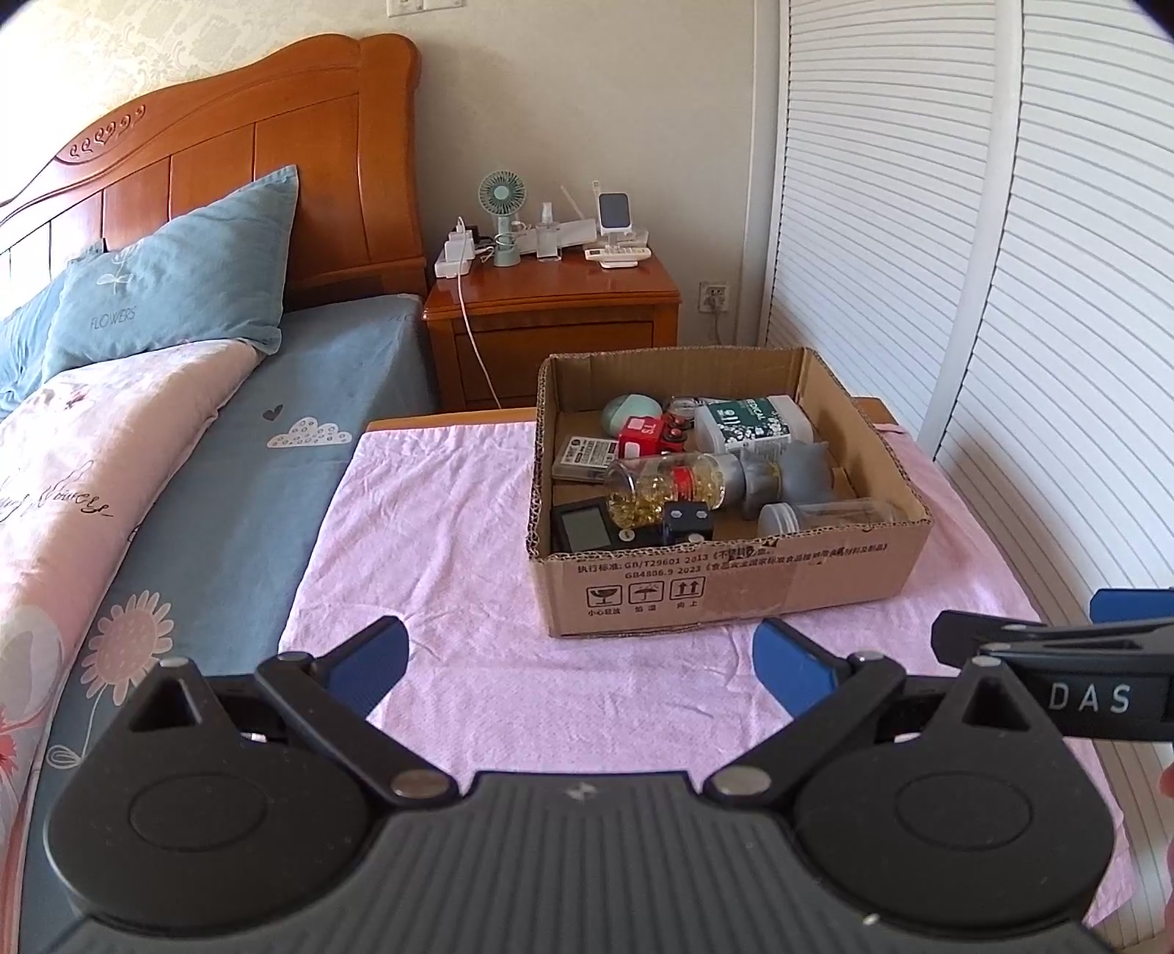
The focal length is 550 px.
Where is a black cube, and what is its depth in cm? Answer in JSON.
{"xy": [687, 522], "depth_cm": 32.4}
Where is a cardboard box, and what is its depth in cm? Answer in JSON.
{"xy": [727, 591], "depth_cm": 31.2}
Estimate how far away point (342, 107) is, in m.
0.846
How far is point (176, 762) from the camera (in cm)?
4.9
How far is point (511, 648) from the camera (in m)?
0.334
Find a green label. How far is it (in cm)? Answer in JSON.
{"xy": [753, 426], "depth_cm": 40.4}
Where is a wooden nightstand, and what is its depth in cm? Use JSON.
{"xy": [551, 316], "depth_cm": 95.5}
